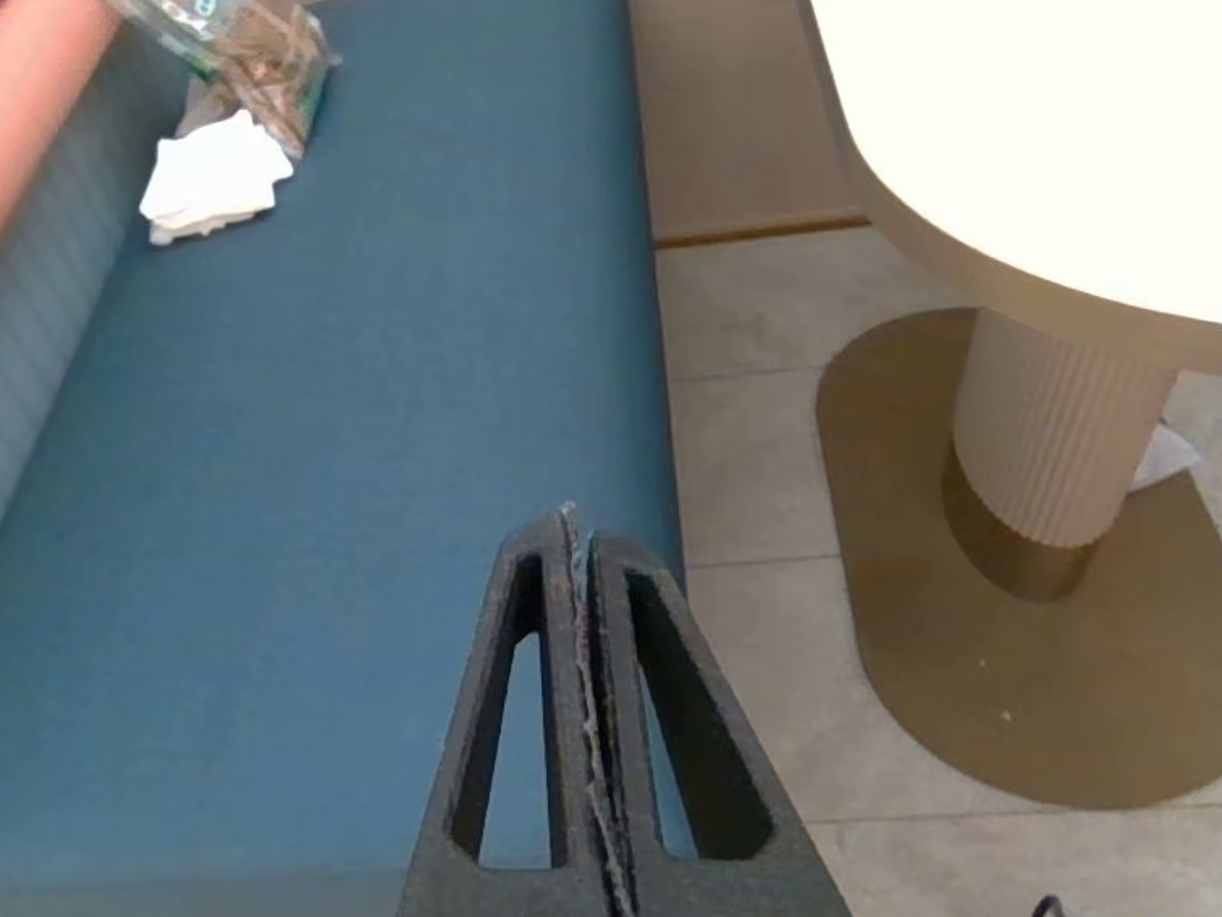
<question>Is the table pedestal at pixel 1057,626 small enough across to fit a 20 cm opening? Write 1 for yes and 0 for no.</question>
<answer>0</answer>
